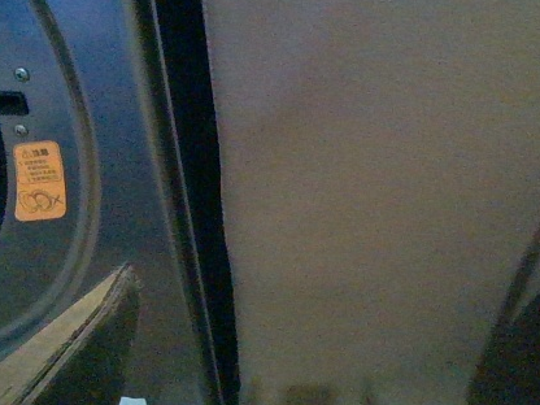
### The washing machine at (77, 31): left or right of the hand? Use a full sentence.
In this image, the washing machine at (77, 31) sits on the gripper's left.

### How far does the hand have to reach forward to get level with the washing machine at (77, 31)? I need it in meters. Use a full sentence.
Counting only the direction the gripper points, the washing machine at (77, 31) is ahead of the jaw tips by 0.206 m.

